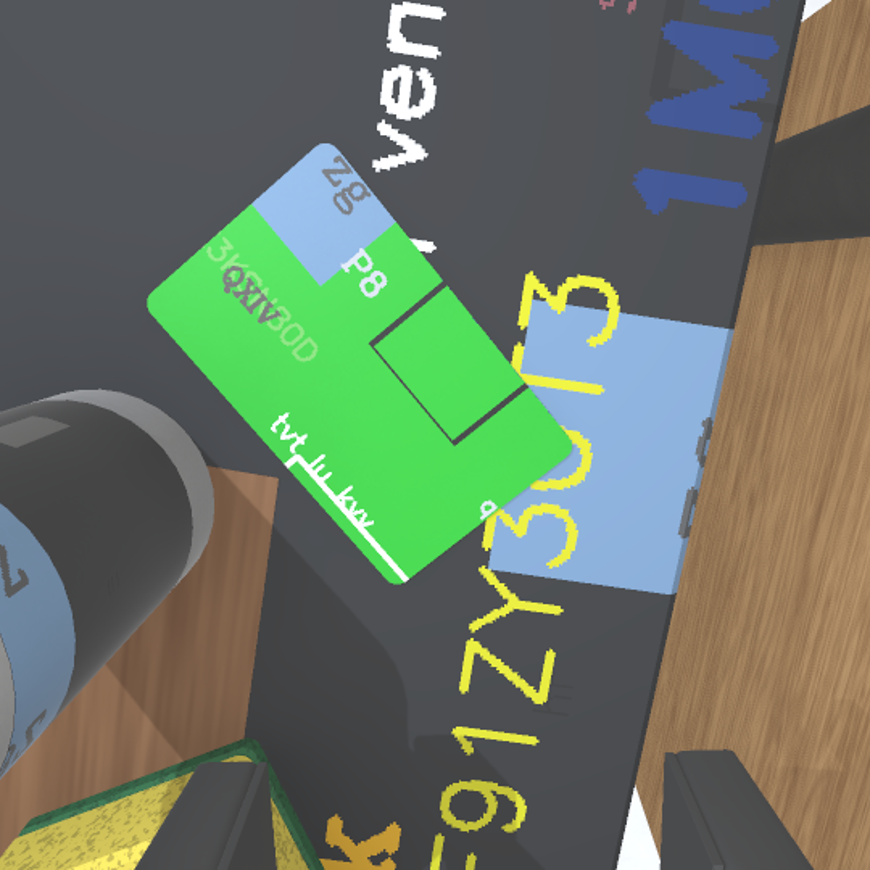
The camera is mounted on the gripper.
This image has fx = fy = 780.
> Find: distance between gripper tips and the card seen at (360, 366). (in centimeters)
Roughly 9.4 cm
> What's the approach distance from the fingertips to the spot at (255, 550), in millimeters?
Roughly 65 mm
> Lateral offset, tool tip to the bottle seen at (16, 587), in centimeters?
Left 6.0 cm
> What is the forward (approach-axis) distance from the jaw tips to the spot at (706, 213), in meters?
Roughly 0.065 m
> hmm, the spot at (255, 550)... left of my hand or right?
Left
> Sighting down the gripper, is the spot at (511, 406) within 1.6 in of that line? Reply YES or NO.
NO
